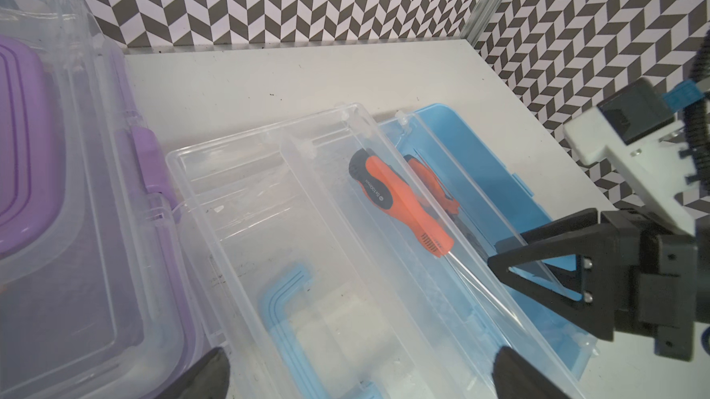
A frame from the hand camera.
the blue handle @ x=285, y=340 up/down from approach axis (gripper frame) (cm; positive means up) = -12.1
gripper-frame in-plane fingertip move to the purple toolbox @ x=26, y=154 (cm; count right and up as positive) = [-14.9, 4.7]
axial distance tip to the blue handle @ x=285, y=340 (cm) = 9.1
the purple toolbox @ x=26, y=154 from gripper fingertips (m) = 0.167
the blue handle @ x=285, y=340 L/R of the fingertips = left
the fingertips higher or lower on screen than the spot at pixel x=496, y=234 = lower
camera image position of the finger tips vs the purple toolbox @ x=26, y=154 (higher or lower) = lower
